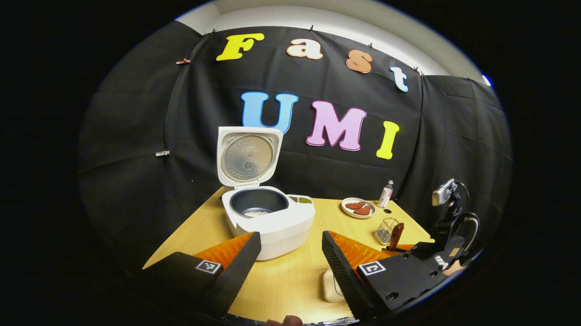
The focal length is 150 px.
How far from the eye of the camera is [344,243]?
0.111 meters

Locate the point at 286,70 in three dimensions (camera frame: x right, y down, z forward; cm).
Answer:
(-2.4, -64.6, 73.3)

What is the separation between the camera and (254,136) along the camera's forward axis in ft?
1.628

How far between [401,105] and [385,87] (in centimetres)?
20.6

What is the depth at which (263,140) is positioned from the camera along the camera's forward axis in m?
0.525

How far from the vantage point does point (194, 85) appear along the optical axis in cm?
68.4

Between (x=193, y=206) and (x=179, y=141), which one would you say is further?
(x=193, y=206)

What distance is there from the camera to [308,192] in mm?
941

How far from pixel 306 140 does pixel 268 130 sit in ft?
1.286

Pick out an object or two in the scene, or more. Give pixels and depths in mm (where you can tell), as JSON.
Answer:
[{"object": "wire chopstick holder", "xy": [386, 230]}, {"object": "rice cooker", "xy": [267, 218], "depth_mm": 357}, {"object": "wooden table", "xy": [290, 282]}]

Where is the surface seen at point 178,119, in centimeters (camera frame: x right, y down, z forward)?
(-74.1, -33.6, 72.6)

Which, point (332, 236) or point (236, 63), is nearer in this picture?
point (332, 236)

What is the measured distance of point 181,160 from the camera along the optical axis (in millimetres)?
787

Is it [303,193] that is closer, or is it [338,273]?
[338,273]

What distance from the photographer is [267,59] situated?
700mm

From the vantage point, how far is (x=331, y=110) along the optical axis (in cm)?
81.1

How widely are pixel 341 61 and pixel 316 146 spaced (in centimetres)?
71.2

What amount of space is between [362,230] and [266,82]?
40.71 inches
